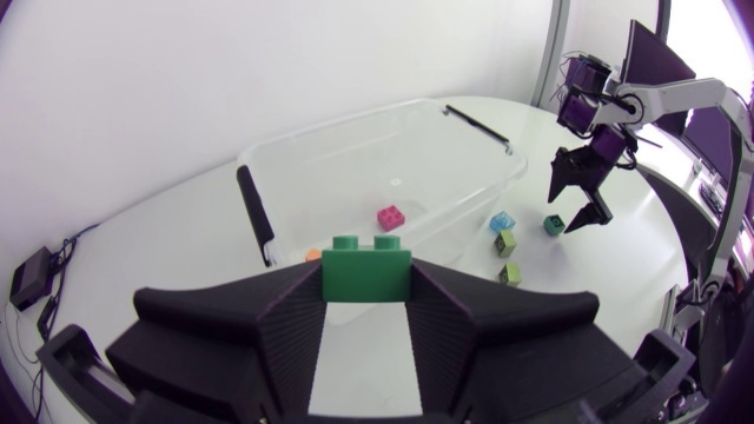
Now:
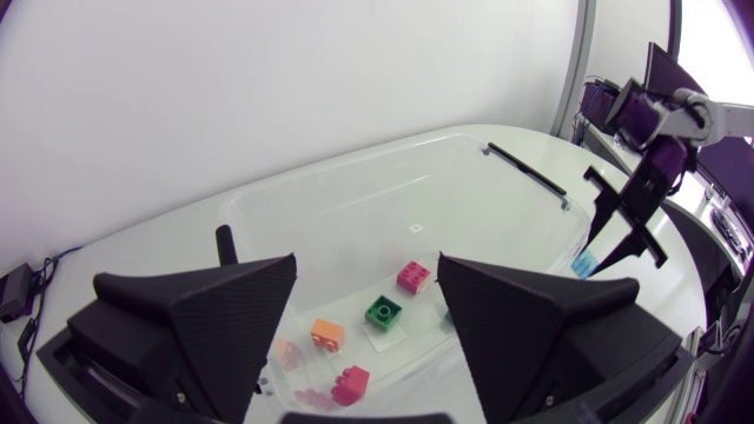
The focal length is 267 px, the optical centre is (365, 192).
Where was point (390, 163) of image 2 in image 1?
[365, 122]
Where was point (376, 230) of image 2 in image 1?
[357, 177]
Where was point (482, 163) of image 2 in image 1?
[441, 121]
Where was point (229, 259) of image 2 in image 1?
[249, 183]
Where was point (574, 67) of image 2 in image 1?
[550, 47]
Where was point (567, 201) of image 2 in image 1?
[509, 147]
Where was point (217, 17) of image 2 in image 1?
[220, 13]
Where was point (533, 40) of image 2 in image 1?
[512, 18]
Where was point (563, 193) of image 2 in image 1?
[506, 141]
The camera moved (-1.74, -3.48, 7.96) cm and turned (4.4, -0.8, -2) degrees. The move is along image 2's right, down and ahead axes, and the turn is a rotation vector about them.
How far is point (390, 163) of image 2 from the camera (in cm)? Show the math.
In image 1: (365, 122)
Lens distortion: small
With the camera's turn undone = (365, 122) rotated by (-4.4, 0.8, 2) degrees = (371, 144)
Disparity in x = 371 - 390 = -19 px
Pixels from centre = 371 - 365 = 6 px
Depth = (focal length × move right - pixels from centre × move ahead) / disparity = (267 × (-1.74) - 6 × 7.96) / (-19) = (-464.58 - 47.76) / (-19) = -512.34 / (-19) = 27.0 cm
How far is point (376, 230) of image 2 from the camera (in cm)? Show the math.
In image 1: (357, 177)
Lens distortion: small
With the camera's turn undone = (357, 177) rotated by (-4.4, 0.8, 2) degrees = (361, 197)
Disparity in y = 197 - 230 = -33 px
Pixels from centre = 197 - 192 = 5 px
Depth = (focal length × move down - pixels from centre × move ahead) / disparity = (267 × (-3.48) - 5 × 7.96) / (-33) = (-929.16 - 39.8) / (-33) = -968.96 / (-33) = 29.4 cm
